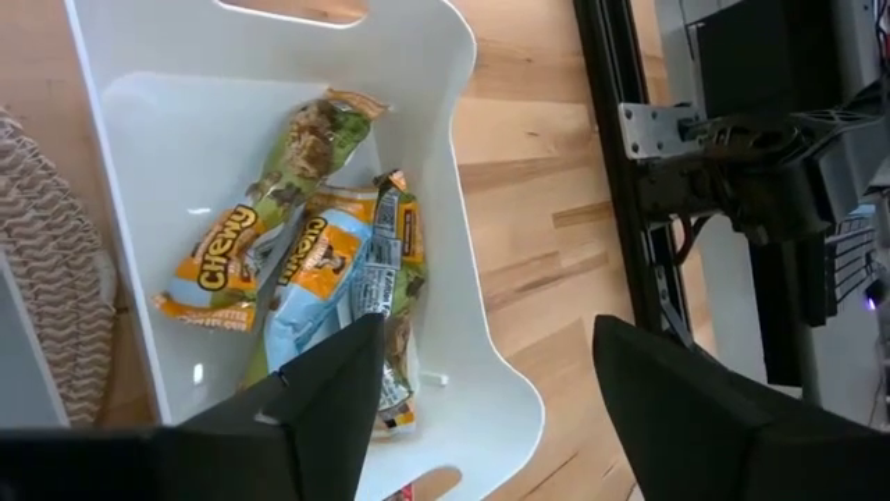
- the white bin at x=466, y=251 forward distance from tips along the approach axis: 104 mm
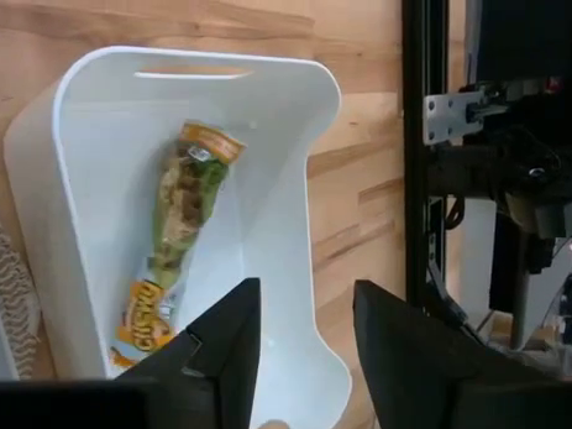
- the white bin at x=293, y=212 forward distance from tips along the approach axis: 124 mm
